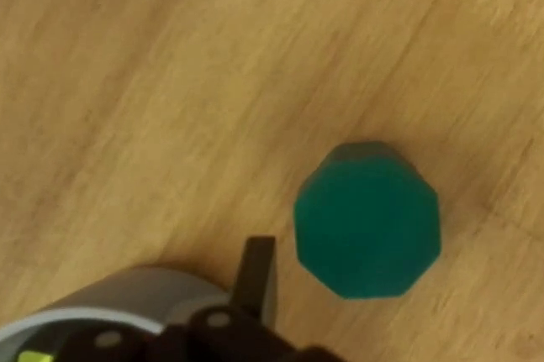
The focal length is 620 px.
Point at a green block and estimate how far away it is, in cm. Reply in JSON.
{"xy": [367, 228], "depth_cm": 15.5}
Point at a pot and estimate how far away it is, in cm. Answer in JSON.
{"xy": [137, 290], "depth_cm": 17.1}
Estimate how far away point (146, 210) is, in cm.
19.9
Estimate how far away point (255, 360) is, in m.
0.10
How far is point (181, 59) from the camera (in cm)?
19.1
